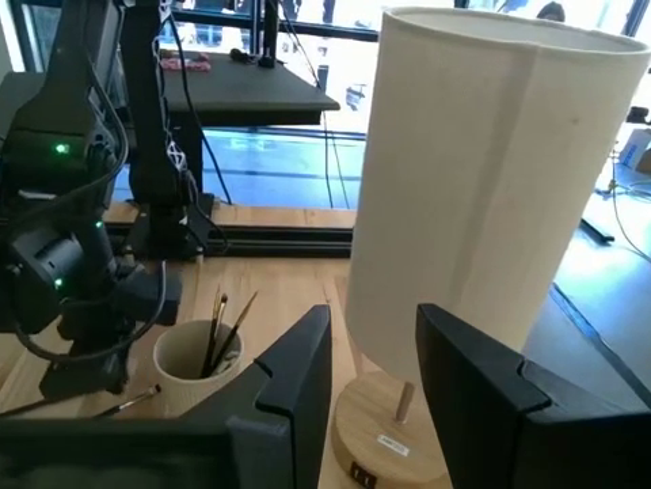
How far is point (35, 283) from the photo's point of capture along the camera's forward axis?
311 mm

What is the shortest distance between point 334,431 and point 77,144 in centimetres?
35.7

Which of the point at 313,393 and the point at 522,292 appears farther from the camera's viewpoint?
the point at 522,292

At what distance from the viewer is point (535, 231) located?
25.2cm

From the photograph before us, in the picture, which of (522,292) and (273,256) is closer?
(522,292)

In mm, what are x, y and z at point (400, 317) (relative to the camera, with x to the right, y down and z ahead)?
(53, 51, 305)

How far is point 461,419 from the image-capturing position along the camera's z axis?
0.076 m

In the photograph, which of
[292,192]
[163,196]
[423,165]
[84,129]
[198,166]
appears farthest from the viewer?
[292,192]

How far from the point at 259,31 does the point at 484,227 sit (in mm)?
1361

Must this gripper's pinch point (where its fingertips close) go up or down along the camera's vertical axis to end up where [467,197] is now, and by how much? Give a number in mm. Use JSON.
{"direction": "up", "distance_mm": 45}

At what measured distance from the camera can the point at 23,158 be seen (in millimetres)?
342

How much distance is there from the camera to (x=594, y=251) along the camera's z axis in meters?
2.659

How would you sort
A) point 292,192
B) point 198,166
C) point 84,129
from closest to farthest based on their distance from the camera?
point 84,129 < point 198,166 < point 292,192

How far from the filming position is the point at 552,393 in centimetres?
6.1

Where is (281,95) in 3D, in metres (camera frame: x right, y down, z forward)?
(-0.111, -0.377, 1.116)

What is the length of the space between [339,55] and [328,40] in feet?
0.450

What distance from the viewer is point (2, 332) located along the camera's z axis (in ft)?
1.061

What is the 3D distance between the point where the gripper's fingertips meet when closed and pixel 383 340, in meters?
0.227

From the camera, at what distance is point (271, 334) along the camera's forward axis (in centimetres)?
59.7

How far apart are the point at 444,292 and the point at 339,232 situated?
543mm

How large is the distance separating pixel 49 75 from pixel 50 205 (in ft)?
0.373

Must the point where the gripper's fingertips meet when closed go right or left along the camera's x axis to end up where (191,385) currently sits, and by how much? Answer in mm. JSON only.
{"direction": "left", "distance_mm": 131}

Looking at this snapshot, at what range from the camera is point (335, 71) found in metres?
3.449

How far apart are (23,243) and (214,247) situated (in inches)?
16.68

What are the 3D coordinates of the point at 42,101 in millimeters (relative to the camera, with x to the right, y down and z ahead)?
(-228, -115, 357)

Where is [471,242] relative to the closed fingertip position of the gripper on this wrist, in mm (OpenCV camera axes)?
(72, -20, 146)

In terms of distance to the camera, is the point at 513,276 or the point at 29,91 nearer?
the point at 513,276
